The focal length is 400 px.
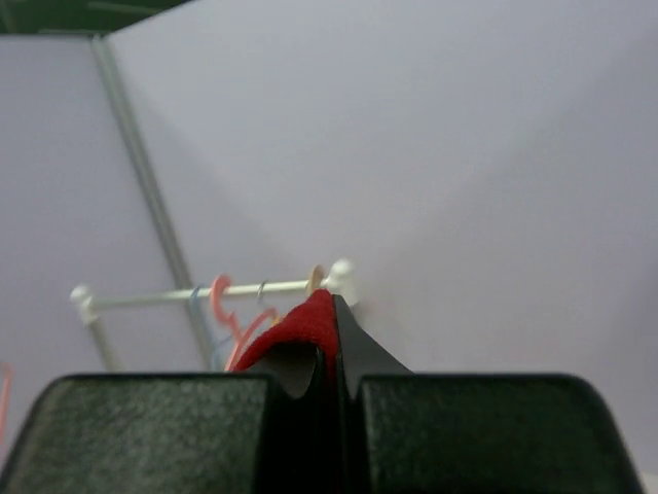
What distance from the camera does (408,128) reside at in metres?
0.622

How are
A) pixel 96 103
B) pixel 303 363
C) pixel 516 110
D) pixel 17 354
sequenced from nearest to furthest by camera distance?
pixel 303 363 → pixel 516 110 → pixel 17 354 → pixel 96 103

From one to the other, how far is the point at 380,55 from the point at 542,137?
0.259 metres

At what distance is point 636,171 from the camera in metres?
0.528

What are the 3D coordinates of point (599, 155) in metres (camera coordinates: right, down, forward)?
(0.359, -0.128, 0.535)

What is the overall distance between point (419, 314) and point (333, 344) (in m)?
0.683

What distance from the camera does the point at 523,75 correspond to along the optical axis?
531mm

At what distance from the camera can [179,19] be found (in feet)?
2.313

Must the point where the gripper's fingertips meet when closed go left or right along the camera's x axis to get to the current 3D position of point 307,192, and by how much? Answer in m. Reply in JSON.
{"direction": "left", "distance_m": 0.045}

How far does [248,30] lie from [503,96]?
42.0 cm

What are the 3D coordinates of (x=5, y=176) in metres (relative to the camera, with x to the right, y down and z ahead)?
(-0.561, -0.128, 0.682)

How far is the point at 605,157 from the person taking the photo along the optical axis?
53.5 cm

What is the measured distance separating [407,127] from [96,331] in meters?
0.708

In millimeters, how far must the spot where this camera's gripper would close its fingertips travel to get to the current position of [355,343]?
53

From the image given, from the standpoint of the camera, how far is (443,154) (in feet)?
2.025

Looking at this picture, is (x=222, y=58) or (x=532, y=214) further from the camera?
(x=222, y=58)

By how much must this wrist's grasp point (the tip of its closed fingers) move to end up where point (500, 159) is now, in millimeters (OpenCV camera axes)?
(246, -155, 438)

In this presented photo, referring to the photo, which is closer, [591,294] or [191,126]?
[591,294]

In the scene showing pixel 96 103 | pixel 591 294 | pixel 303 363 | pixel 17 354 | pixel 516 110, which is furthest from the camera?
pixel 96 103

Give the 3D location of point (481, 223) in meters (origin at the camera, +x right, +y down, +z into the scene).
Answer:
(0.236, -0.044, 0.639)

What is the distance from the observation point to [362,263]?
75.6 centimetres

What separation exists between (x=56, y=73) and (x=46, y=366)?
1.802 ft

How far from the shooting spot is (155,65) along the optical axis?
0.766m

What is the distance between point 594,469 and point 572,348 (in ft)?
2.473

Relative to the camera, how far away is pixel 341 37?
60.7cm

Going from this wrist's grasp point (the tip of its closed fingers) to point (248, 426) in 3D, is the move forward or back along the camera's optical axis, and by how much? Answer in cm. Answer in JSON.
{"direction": "back", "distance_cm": 11.6}

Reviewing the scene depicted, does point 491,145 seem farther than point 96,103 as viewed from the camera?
No
